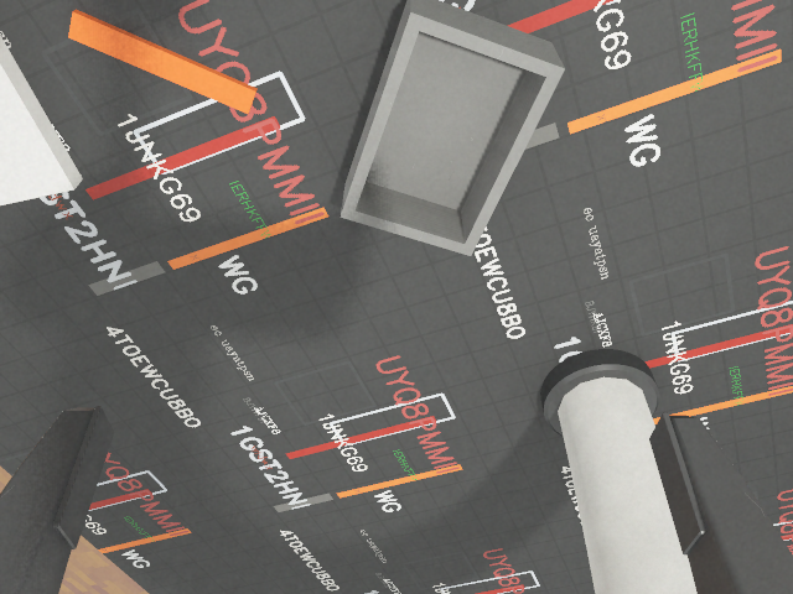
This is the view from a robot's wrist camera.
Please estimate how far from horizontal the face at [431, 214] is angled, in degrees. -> 90°.
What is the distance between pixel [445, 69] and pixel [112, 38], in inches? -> 7.4 inches.
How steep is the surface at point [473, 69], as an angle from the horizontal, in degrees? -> 0°.
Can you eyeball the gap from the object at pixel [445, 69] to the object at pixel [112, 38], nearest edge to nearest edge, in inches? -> 2.6 inches.
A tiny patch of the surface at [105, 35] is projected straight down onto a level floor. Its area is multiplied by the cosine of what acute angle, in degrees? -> 1°.
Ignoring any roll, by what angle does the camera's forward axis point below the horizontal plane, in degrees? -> 52°.
